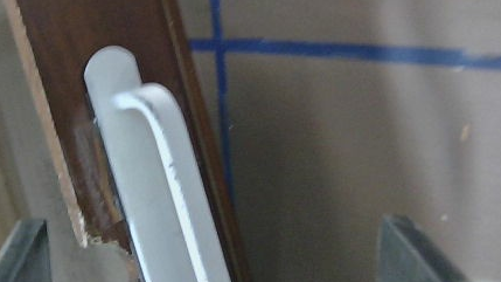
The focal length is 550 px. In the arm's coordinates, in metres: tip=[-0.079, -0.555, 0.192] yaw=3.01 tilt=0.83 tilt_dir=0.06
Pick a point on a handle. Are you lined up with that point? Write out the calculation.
Handle: at (165, 219)
Going straight down, the gripper lands at: (478, 74)
Offset right in the picture ≈ -0.074 m
Offset up in the picture ≈ -0.054 m
Picture right, in the arm's axes = (cos(yaw), sin(yaw)) = (cos(3.01), sin(3.01)) = (-0.991, 0.131)
Picture up, in the arm's axes = (-sin(yaw), cos(yaw)) = (-0.131, -0.991)
Move = offset right * picture right + offset up * picture up = -0.074 * (-0.991, 0.131) + (-0.054) * (-0.131, -0.991) = (0.080, 0.044) m
Target = tip + move = (-0.079, -0.555) + (0.080, 0.044) = (0.001, -0.511) m
Distance to move = sqrt(0.080^2 + 0.044^2) = 0.091 m
Lined up (within 0.02 m)? 0.091 >= 0.02, so no
